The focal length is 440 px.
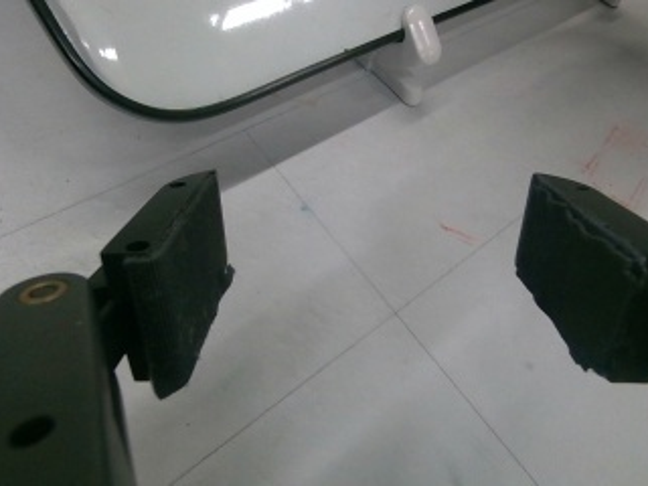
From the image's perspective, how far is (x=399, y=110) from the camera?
193 mm

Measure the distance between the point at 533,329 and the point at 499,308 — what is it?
14mm

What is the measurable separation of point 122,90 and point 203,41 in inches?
1.13

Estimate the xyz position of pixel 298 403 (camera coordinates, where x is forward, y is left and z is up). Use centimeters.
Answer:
(12.9, 0.7, -4.7)

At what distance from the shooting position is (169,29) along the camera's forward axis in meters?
0.130

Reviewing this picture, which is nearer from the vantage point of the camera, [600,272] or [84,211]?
[600,272]

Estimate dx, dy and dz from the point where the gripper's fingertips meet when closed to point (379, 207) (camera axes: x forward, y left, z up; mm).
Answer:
(59, -11, 9)

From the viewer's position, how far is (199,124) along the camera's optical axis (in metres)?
0.175

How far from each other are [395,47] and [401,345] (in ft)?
0.389

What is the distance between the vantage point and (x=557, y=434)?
13.3 cm

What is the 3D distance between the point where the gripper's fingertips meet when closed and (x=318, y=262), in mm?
48

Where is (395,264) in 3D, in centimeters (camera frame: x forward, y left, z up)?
(15.6, -2.6, -0.8)

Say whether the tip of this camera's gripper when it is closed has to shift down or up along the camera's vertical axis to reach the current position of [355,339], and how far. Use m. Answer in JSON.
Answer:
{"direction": "down", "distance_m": 0.035}

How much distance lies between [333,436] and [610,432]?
0.090 meters

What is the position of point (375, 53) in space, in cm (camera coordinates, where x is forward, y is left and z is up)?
(19.2, -2.3, 8.3)

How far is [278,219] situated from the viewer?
0.159m

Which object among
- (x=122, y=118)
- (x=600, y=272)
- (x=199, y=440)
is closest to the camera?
(x=600, y=272)

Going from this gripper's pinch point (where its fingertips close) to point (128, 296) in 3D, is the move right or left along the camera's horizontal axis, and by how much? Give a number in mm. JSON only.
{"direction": "left", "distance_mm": 44}

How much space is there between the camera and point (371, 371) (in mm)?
136

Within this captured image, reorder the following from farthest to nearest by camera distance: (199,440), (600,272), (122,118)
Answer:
(122,118) → (199,440) → (600,272)

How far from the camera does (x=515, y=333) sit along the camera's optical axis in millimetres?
148

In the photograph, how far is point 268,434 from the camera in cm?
12.4

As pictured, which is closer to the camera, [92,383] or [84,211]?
[92,383]

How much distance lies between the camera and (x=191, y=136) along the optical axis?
6.77 inches

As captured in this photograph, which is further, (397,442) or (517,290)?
(517,290)

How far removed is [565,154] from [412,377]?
0.129 metres
